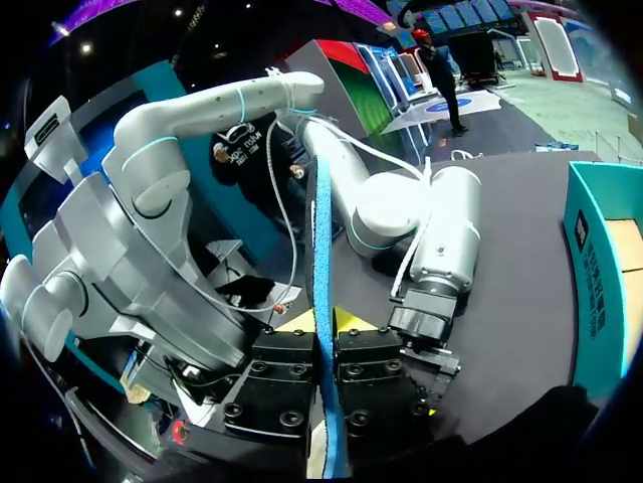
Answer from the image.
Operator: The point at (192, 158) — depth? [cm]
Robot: 178.6 centimetres
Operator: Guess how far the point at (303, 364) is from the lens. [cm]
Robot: 7.3 centimetres
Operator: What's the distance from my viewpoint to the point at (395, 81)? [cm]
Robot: 535.5 centimetres
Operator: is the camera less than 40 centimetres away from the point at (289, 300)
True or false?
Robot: False
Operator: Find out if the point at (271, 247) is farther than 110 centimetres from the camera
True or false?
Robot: True
